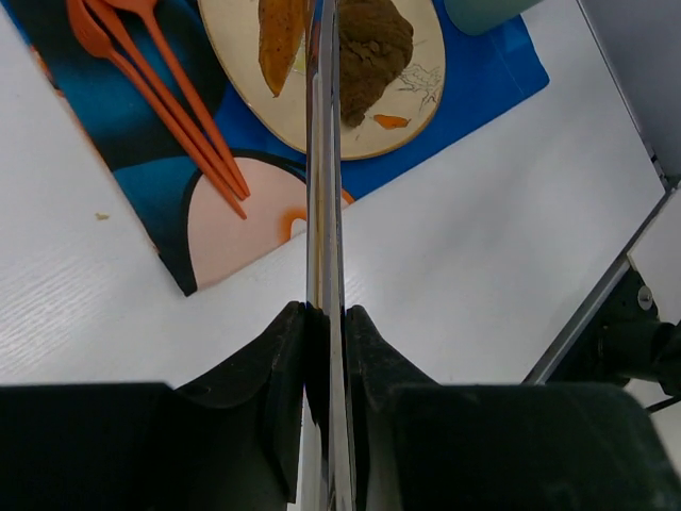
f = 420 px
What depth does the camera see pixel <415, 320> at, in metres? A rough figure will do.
0.36 m
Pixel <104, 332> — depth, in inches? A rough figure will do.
10 in
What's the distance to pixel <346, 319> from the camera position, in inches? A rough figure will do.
5 in
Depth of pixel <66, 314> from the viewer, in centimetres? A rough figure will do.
25 cm
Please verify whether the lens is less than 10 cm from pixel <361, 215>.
no
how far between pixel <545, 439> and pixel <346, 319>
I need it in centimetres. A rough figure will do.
9 cm
